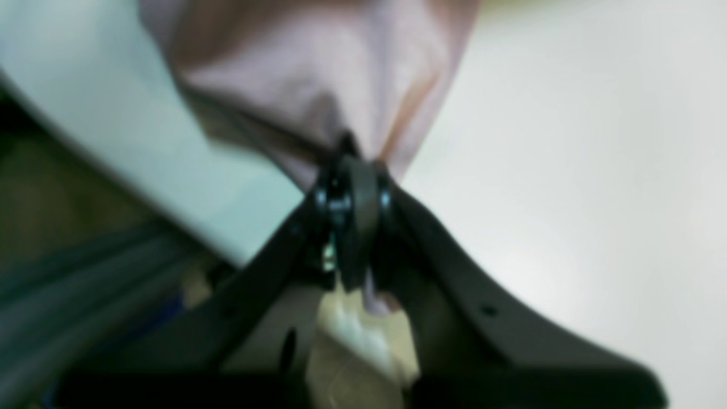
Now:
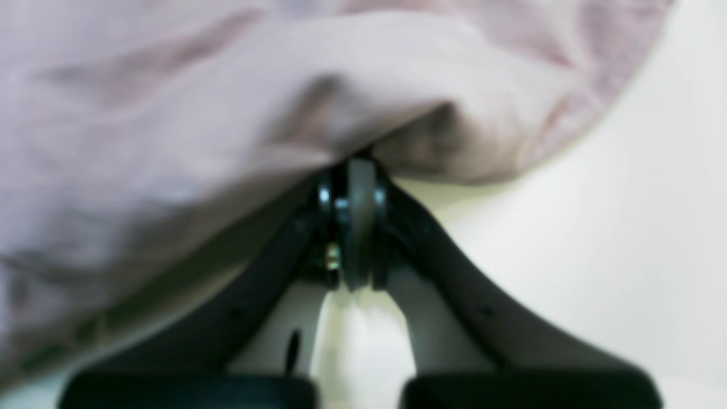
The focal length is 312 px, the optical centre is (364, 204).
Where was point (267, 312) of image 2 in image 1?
on the gripper
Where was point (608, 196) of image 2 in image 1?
out of view
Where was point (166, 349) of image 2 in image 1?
on the gripper
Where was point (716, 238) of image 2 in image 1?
out of view
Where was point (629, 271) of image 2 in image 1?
out of view
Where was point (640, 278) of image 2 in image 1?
out of view
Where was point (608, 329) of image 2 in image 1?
out of view
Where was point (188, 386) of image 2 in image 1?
on the gripper
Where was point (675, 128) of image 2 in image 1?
out of view
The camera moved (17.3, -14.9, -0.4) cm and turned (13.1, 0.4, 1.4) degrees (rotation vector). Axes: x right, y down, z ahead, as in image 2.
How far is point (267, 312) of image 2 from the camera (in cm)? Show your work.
In image 1: it moves with the camera, so can't triangulate
Estimated depth ≈ 5.9 cm
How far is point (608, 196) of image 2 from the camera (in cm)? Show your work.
In image 1: out of view, so can't triangulate
Estimated depth ≈ 13.6 cm
